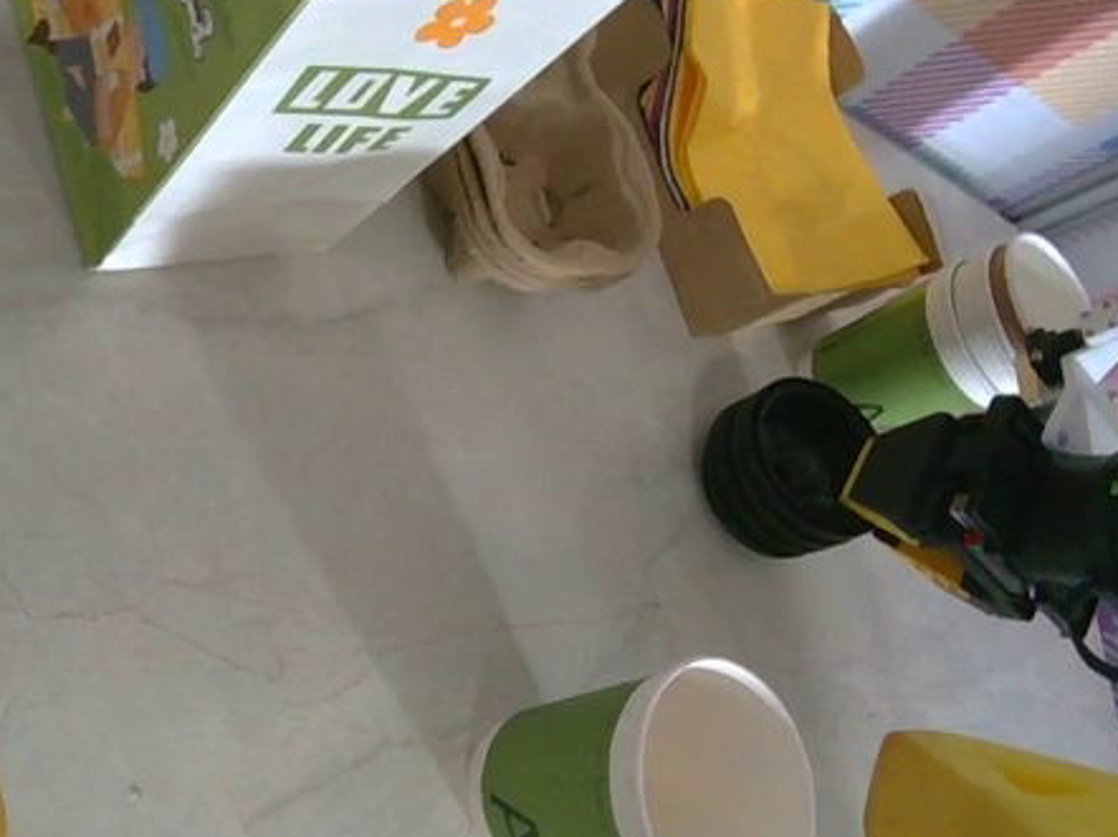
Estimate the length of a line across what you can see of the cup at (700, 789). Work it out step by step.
True size: about 12.0 cm
Endpoints: (494, 728), (812, 823)
Size in pixels = sqrt((812 - 494)^2 + (823 - 728)^2) = 332 px
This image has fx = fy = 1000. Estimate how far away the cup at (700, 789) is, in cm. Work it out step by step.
Distance from the camera = focal length * true size / size in pixels = 1000 * 12.0 / 332 = 36.1 cm
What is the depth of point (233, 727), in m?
0.355
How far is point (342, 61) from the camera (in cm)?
28.6
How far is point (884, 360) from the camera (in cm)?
56.6
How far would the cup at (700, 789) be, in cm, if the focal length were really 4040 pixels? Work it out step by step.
Distance from the camera = focal length * true size / size in pixels = 4040 * 12.0 / 332 = 146.0 cm
